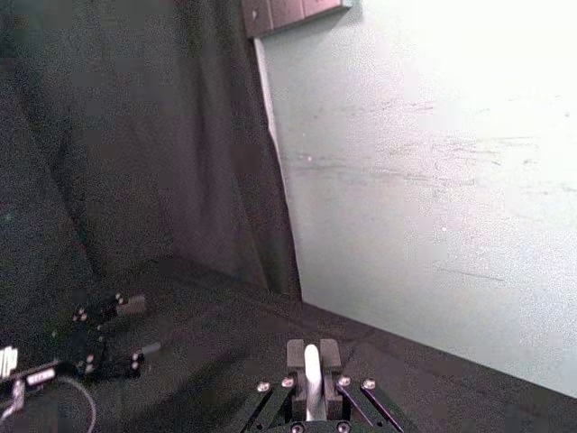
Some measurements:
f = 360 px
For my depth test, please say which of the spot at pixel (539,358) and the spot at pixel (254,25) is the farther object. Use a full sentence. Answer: Comparing how far the spot at pixel (539,358) and the spot at pixel (254,25) are from the camera, the farther is the spot at pixel (254,25).
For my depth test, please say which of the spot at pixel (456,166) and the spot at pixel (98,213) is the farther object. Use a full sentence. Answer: Comparing how far the spot at pixel (456,166) and the spot at pixel (98,213) are from the camera, the farther is the spot at pixel (98,213).
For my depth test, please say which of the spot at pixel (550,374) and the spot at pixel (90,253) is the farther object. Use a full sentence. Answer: Comparing how far the spot at pixel (550,374) and the spot at pixel (90,253) are from the camera, the farther is the spot at pixel (90,253).
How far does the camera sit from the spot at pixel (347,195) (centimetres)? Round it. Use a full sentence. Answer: The camera depth at the spot at pixel (347,195) is 83 centimeters.
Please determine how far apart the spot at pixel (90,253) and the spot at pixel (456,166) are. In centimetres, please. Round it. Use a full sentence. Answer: In the real scene, the spot at pixel (90,253) and the spot at pixel (456,166) are separated by 78 centimeters, point to point.
